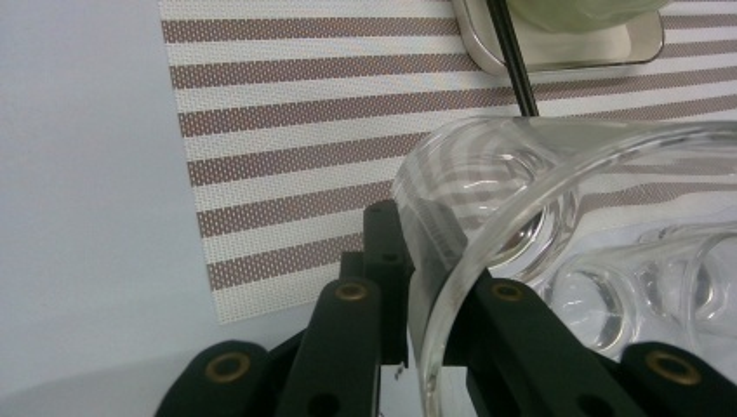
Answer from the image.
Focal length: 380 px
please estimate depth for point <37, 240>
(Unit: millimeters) Looks like 142 mm.
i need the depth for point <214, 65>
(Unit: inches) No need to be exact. Depth: 7 in.
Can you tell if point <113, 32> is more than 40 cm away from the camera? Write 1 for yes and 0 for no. 0
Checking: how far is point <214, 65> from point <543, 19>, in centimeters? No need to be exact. Best guess: 18 cm.
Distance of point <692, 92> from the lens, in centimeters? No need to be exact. It's 28 cm away.
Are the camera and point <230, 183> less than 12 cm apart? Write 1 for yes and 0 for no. 0
